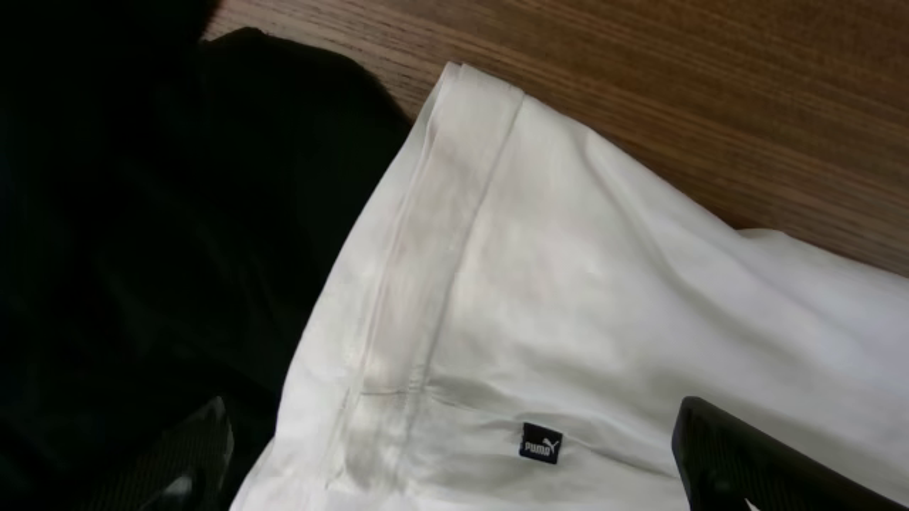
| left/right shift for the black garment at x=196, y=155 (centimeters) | 9.2 to the left |
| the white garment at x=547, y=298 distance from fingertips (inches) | 4.1 |
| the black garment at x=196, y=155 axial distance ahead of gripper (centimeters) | 9.2 |
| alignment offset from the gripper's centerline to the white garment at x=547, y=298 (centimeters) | 3.8 to the right, 2.7 down |
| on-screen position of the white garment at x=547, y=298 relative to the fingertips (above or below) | above |
